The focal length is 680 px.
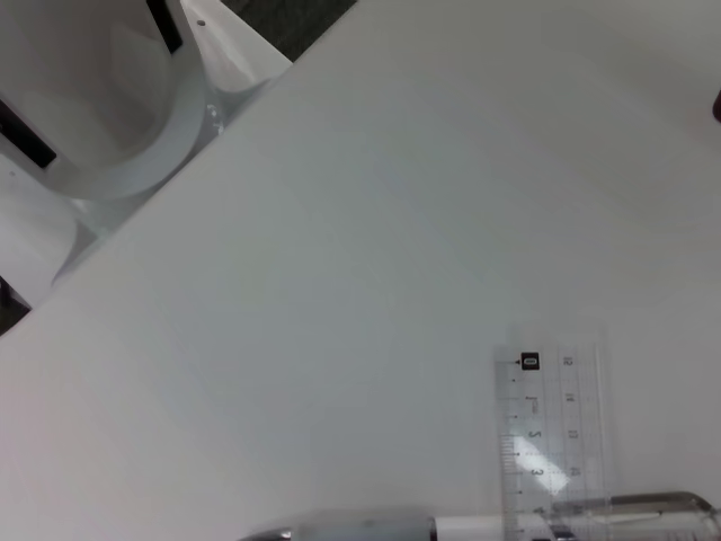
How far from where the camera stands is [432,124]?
0.227m

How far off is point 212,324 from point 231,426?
32mm

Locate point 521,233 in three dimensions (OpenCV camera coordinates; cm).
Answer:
(4.9, -1.2, 21.8)

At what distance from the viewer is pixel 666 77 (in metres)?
0.231

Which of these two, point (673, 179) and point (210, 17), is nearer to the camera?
point (673, 179)

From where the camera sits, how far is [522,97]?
0.229 metres

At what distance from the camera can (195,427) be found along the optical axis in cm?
20.3

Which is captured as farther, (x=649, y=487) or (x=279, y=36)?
(x=279, y=36)

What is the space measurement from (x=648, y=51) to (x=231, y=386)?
0.580 ft

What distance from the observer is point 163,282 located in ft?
0.701

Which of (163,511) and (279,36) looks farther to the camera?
(279,36)

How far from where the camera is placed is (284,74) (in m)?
0.231

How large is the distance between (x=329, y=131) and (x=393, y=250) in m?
0.046

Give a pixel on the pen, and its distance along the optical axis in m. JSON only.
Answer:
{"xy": [614, 516], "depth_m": 0.195}

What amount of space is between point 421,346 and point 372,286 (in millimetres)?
24

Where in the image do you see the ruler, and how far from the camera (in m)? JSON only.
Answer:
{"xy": [550, 440], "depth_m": 0.200}

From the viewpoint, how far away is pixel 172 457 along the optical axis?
20.1 centimetres

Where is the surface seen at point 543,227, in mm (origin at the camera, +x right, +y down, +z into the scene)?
(56, -14, 219)

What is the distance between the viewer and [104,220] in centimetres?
64.1
